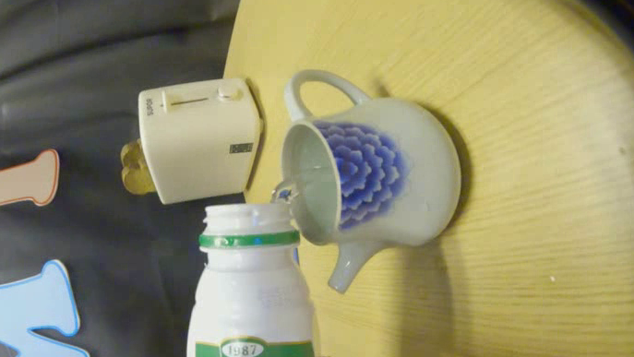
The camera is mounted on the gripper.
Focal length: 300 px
Prompt: What's farther from the viewpoint: pixel (396, 342) or pixel (308, 311)?
Response: pixel (396, 342)

Prompt: From the camera, how far is the cream toaster, in cm? Digits only.
Response: 34.5

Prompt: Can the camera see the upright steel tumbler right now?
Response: nope

